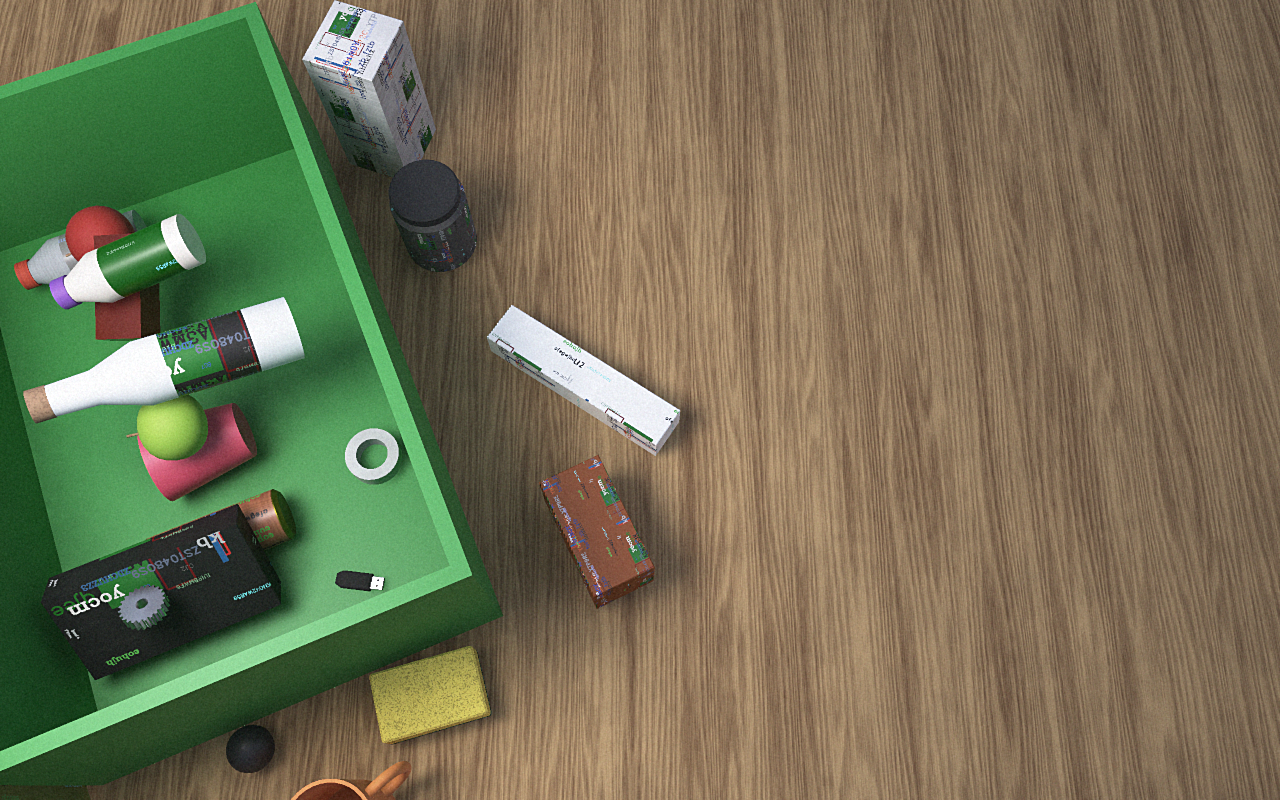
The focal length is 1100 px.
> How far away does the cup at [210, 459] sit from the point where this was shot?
Somewhere near 106.3 cm.
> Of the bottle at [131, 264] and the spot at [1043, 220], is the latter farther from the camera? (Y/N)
Y.
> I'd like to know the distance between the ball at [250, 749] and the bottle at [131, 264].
Around 45.7 cm.
